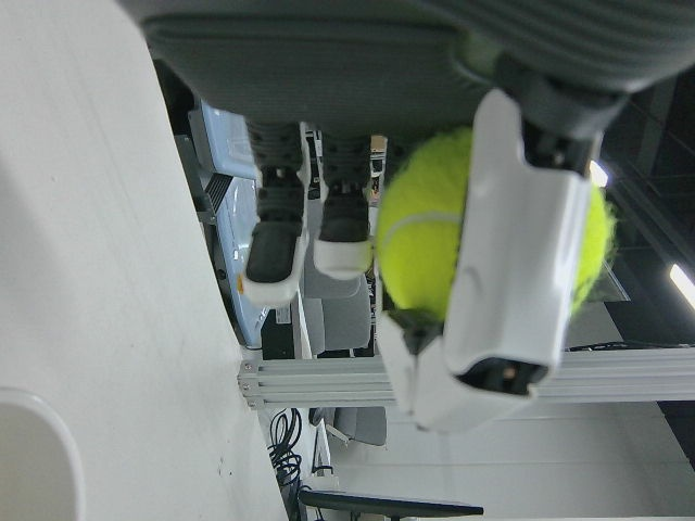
Prompt: Estimate depth: point 212,119. Report lengths in meters. Roughly is fine. Digits only.
Response: 0.56

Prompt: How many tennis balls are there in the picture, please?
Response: Just one

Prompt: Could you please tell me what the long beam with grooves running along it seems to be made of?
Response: It seems to be made of silvery metal, probably aluminium.

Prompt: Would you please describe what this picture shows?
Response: A robotic hand with white and black fingers holds a fuzzy yellow-green tennis ball beside a white surface, with a metal beam, chairs and cables in the room behind, all seen sideways.

